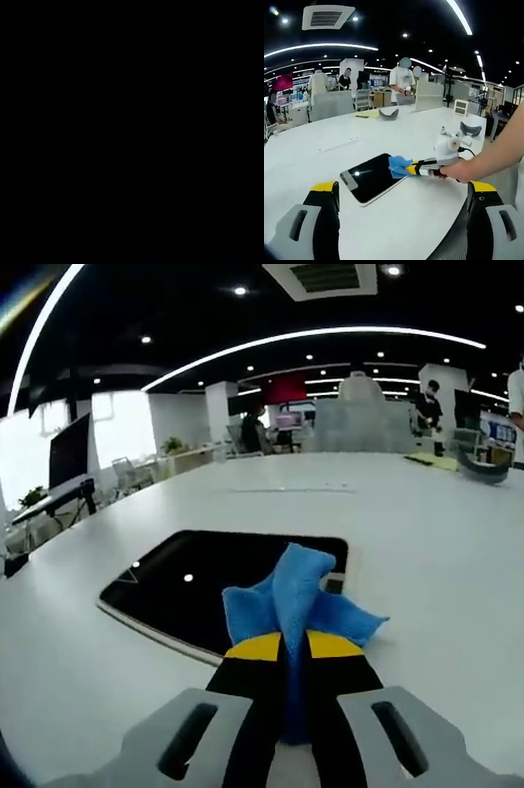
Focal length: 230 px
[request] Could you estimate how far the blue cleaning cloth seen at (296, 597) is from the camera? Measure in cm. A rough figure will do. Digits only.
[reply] 12
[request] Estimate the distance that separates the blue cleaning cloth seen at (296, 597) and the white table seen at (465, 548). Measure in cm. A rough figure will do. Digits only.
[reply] 21
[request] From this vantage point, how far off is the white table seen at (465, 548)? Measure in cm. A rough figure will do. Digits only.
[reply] 17
